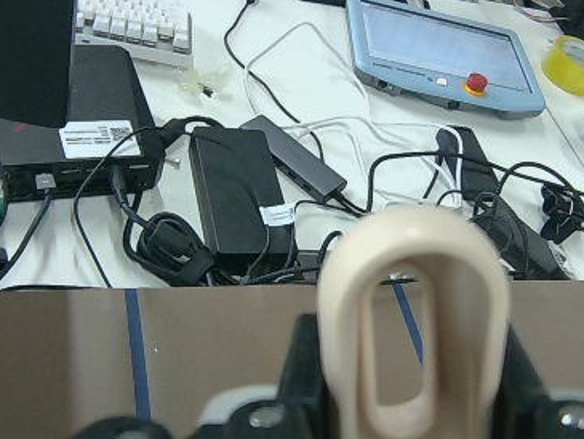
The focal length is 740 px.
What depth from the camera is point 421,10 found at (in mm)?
1211

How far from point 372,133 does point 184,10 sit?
292 millimetres

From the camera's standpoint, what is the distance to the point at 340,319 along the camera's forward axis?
0.131 m

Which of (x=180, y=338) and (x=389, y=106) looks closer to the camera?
(x=180, y=338)

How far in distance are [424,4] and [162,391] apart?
0.907 m

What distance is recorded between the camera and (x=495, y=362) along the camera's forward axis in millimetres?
131

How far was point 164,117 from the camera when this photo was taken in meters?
0.846

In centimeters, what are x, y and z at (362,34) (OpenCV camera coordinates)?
(10.5, -27.7, 109.5)

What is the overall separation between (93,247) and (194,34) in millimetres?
424

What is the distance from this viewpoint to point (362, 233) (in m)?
0.131

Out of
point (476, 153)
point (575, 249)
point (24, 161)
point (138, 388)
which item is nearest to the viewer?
point (138, 388)

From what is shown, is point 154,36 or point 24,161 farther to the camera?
point 154,36

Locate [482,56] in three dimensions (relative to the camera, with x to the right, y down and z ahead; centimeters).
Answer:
(30.6, -26.1, 116.6)

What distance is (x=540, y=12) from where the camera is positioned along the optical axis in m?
1.440

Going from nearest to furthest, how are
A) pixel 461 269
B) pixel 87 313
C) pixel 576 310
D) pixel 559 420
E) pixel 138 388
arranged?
pixel 559 420
pixel 461 269
pixel 138 388
pixel 87 313
pixel 576 310

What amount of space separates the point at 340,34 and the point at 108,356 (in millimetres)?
713

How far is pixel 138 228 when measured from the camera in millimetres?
717

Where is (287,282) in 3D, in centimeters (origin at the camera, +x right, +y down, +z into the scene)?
(-0.4, 6.0, 71.2)

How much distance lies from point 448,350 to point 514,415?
0.023 metres

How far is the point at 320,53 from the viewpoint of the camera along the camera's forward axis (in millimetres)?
1069

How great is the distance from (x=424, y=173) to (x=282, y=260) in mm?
284

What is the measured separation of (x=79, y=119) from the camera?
0.742m

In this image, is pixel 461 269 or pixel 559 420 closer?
pixel 559 420
